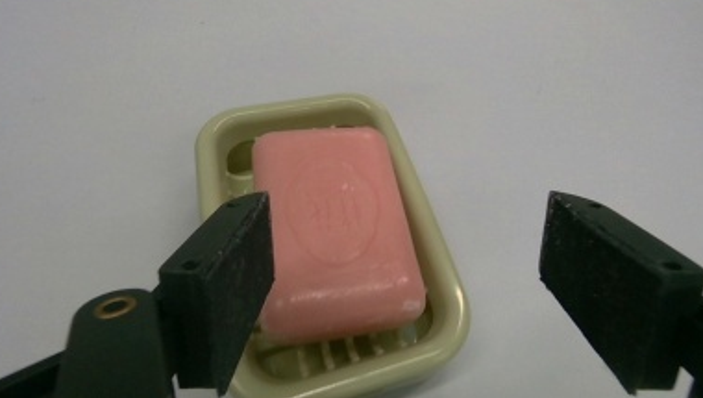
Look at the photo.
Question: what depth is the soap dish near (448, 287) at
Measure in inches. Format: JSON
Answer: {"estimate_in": 5.6}

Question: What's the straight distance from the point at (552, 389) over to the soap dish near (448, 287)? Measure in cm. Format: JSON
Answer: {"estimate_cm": 6.3}

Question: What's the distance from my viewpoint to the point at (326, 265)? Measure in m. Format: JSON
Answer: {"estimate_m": 0.127}

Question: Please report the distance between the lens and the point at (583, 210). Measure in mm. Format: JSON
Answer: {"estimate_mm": 86}

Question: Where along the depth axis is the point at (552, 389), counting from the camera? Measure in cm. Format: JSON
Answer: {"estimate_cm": 15.4}

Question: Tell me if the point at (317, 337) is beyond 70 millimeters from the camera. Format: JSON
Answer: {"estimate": true}

